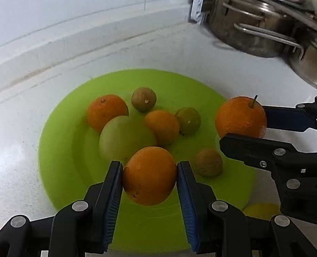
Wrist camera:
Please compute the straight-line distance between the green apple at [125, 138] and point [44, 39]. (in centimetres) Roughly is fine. Straight line: 22 centimetres.
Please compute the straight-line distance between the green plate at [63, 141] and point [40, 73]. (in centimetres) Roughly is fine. Straight line: 16 centimetres.
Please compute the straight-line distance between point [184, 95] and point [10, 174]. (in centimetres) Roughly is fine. Straight line: 22 centimetres.
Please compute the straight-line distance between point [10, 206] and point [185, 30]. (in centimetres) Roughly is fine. Straight line: 44 centimetres.
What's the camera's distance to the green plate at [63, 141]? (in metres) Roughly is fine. Roughly 0.19 metres from the viewpoint.
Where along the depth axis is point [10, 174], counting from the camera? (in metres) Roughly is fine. The depth is 0.18 metres.
